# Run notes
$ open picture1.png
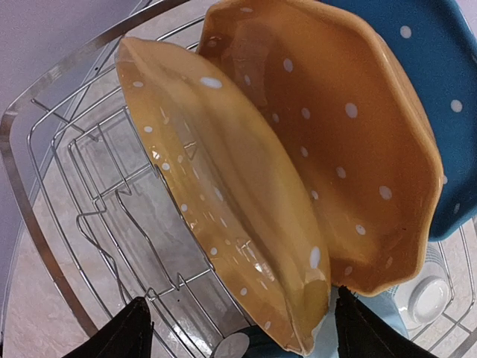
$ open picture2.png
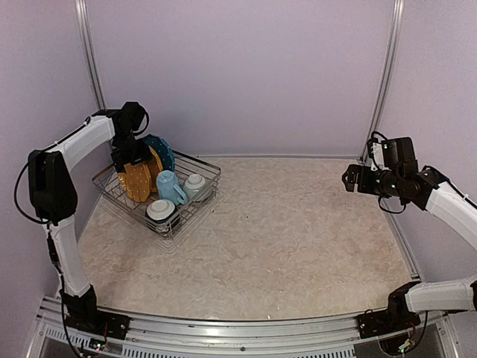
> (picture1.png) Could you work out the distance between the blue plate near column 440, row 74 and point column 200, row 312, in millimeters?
281 millimeters.
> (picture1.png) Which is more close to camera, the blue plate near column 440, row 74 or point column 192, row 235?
The blue plate near column 440, row 74.
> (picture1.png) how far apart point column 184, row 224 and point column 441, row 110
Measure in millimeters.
230 millimeters.
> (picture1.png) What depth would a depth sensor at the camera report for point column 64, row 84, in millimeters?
251 millimeters.
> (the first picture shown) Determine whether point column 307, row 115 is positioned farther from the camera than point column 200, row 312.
No.
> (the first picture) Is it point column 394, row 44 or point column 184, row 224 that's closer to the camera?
Point column 394, row 44.
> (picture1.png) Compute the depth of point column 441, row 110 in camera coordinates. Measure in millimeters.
101 millimeters.
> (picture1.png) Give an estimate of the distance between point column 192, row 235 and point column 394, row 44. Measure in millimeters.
229 millimeters.
